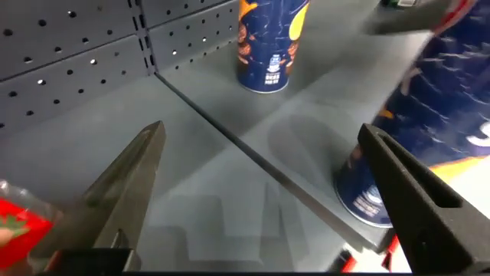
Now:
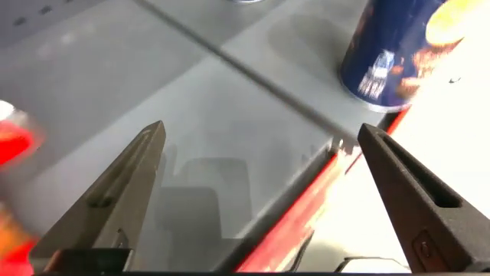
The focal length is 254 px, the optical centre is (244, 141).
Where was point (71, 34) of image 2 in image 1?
[99, 114]
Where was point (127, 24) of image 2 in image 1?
[152, 107]
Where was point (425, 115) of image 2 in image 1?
hidden
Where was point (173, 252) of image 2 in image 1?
out of view
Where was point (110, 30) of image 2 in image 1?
[136, 112]
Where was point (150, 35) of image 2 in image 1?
[174, 120]
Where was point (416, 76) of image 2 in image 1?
hidden
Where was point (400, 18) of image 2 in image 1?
hidden
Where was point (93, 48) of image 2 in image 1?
[119, 130]
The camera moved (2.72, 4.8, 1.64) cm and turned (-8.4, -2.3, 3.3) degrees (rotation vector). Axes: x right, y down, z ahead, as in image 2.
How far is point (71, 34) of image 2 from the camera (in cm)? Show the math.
In image 1: (99, 114)
Lens distortion: small
Without the rotation = (99, 114) rotated by (8.4, 2.3, -3.3) degrees = (107, 85)
Parallax in y = 85 − 34 = 51 px
Pixels from centre = 85 − 141 = -56 px
Depth = (focal length × move down − pixels from centre × move ahead) / parallax = (254 × 4.8 − (-56) × 1.64) / 51 = (1219.2 − (-91.84)) / 51 = 1311.04 / 51 = 25.7 cm
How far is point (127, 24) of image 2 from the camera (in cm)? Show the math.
In image 1: (152, 107)
Lens distortion: small
Without the rotation = (152, 107) rotated by (8.4, 2.3, -3.3) degrees = (158, 74)
Parallax in y = 74 − 24 = 50 px
Pixels from centre = 74 − 141 = -67 px
Depth = (focal length × move down − pixels from centre × move ahead) / parallax = (254 × 4.8 − (-67) × 1.64) / 50 = (1219.2 − (-109.88)) / 50 = 1329.08 / 50 = 26.6 cm
